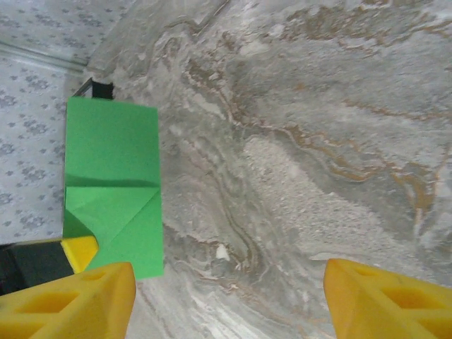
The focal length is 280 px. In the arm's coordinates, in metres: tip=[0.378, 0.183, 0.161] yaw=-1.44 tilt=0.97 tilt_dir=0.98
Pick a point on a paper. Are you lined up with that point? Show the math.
Paper: pixel (113, 183)
Where the gripper would land if it went straight down: (381, 237)
Offset right in the picture ~ -0.210 m
Offset up in the picture ~ 0.048 m
Picture right, in the arm's axes = (cos(yaw), sin(yaw)) = (cos(-1.44), sin(-1.44)) = (0.130, -0.991)
Picture up, in the arm's axes = (-sin(yaw), cos(yaw)) = (0.991, 0.130)
Move = offset right * picture right + offset up * picture up = -0.210 * (0.130, -0.991) + 0.048 * (0.991, 0.130) = (0.020, 0.214) m
New position = tip + move = (0.378, 0.183) + (0.020, 0.214) = (0.398, 0.397) m
Distance to move = sqrt(0.020**2 + 0.214**2) = 0.215 m
Lined up (within 0.02 m)? 0.215 >= 0.02, so no
